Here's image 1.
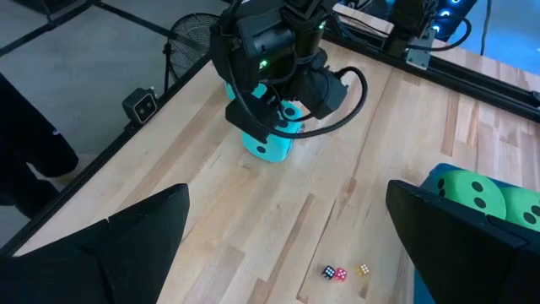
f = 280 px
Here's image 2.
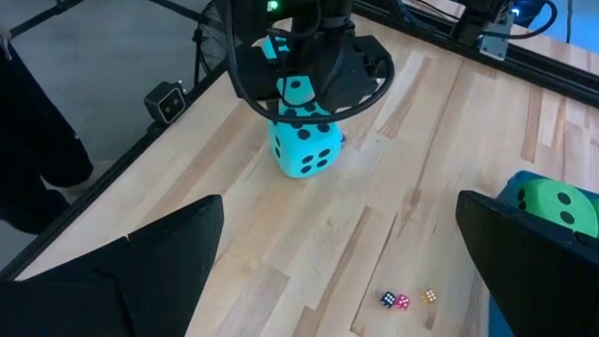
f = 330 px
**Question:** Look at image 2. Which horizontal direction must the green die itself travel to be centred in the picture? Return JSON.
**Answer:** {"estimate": "left"}

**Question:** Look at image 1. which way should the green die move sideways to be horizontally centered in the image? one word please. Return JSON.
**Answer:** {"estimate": "left"}

